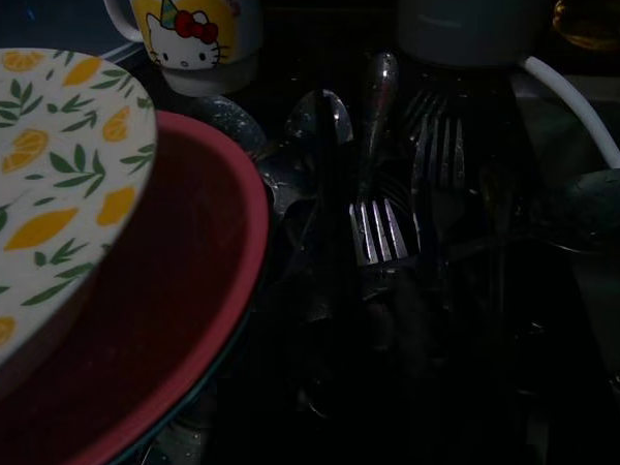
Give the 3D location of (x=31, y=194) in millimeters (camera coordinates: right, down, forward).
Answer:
(-91, -12, 138)

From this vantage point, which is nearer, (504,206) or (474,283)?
(474,283)

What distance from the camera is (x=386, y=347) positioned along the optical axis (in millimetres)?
114

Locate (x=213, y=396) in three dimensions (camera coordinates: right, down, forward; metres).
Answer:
(-0.032, 0.054, 0.138)

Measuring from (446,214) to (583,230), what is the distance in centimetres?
6.0

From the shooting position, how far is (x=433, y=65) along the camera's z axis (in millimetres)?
321

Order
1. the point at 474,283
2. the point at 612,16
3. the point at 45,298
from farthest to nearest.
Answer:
the point at 612,16 > the point at 474,283 > the point at 45,298

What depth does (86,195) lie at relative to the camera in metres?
0.131

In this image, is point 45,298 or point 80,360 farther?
point 80,360

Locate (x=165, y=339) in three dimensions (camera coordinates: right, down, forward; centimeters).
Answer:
(-5.1, 3.8, 15.0)

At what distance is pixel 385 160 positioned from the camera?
0.679ft

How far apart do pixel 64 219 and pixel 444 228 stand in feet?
0.460

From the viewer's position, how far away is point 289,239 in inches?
7.15

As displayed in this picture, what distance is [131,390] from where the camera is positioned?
0.136m

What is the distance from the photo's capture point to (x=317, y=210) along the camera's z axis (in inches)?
7.28

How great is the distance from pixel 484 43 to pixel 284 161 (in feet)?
0.638

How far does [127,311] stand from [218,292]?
37mm

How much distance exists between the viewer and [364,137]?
0.693 feet

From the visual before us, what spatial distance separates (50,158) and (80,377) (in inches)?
3.05

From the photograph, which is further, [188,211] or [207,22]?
[207,22]

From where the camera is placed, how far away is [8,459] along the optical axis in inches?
4.81

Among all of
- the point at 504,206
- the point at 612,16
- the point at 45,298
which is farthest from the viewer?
the point at 612,16

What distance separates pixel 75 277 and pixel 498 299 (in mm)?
140
